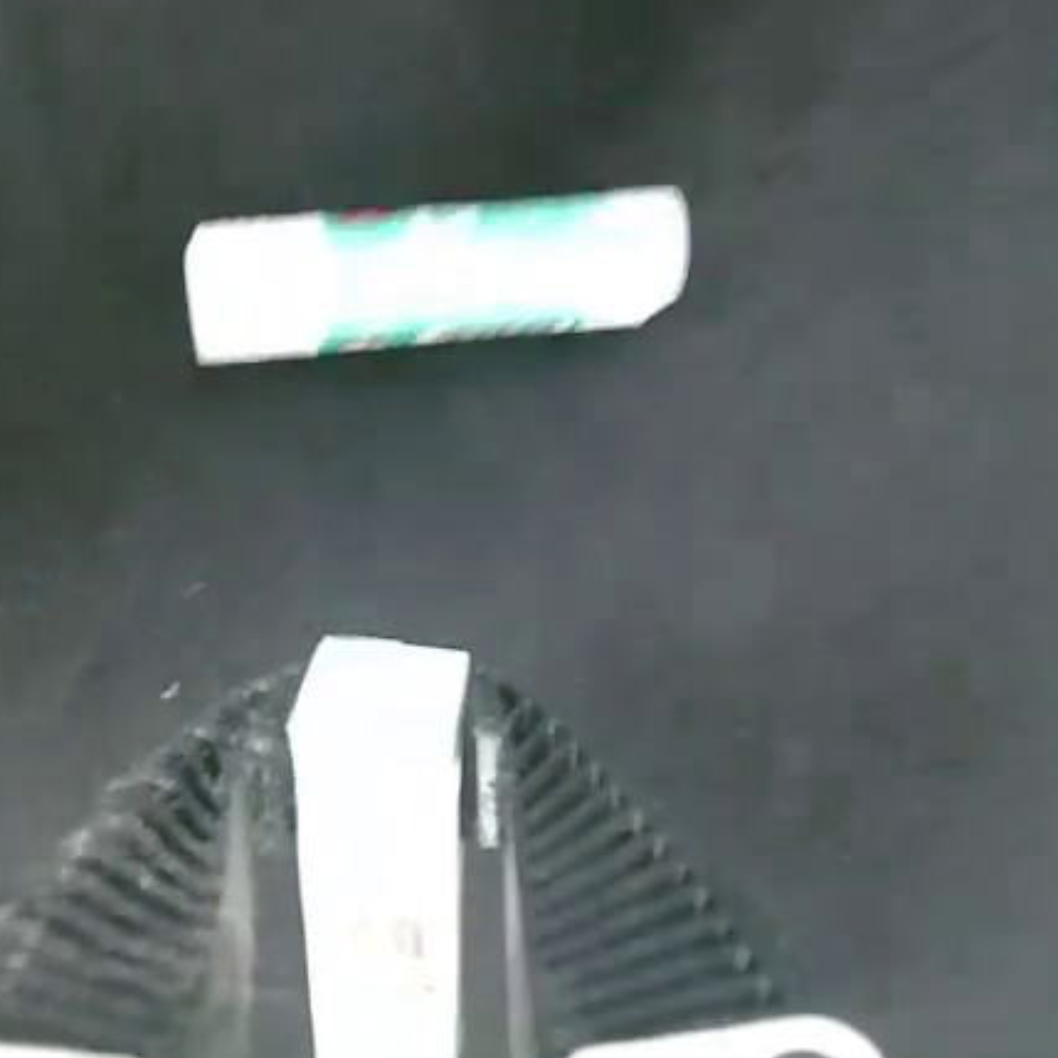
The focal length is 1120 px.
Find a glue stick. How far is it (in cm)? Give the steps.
Pixel: (437, 277)
Edges: (185, 295), (689, 253)
Span in the image = sqrt((689 - 185)**2 + (295 - 253)**2) = 506 px
Actual span ~ 9.5 cm
Depth = focal length * actual span / span in the image = 1120 * 9.5 / 506 = 21.0 cm
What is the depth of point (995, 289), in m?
0.240
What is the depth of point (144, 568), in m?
0.219
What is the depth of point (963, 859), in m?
0.268
